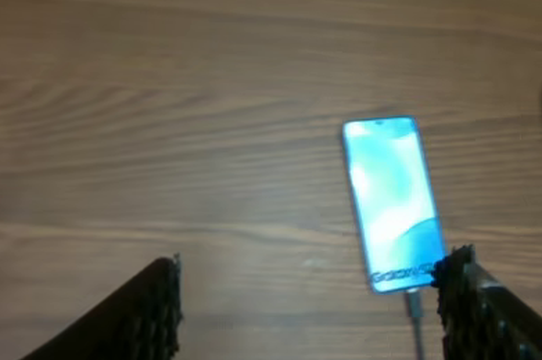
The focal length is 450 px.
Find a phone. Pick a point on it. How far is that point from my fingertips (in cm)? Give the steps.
Where the fingertips would meet: pixel (295, 284), depth ≈ 9.5 cm
Phone: pixel (404, 247), depth ≈ 40.4 cm
Ahead = object depth − fingertip depth = 40.4 − 9.5 = 30.9 cm
Right of the fingertips ≈ 9.4 cm
Down from the fingertips ≈ 7.6 cm
Straight-line distance = √(ahead² + right² + down²) = √(30.9² + 9.4² + 7.6²) = 33.2 cm
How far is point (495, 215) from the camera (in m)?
0.440
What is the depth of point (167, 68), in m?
0.429
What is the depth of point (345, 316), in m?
0.384
